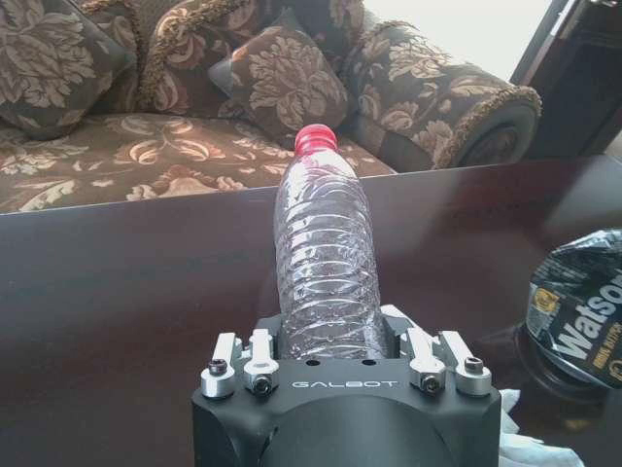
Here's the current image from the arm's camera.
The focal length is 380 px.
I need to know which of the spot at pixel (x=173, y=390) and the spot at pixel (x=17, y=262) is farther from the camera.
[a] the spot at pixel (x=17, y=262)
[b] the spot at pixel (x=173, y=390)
a
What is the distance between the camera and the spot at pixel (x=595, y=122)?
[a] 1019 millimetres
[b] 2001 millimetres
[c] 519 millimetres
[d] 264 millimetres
b
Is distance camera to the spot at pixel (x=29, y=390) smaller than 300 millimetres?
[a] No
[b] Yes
b
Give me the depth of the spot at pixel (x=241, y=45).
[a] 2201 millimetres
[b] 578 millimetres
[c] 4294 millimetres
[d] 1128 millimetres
d
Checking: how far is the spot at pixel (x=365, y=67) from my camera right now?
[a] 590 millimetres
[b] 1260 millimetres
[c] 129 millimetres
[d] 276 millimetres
b
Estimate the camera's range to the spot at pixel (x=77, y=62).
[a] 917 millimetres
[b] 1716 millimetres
a
